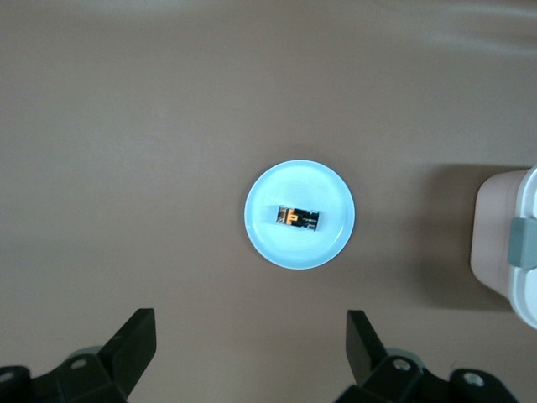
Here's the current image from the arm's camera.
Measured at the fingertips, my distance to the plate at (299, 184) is 41 cm.
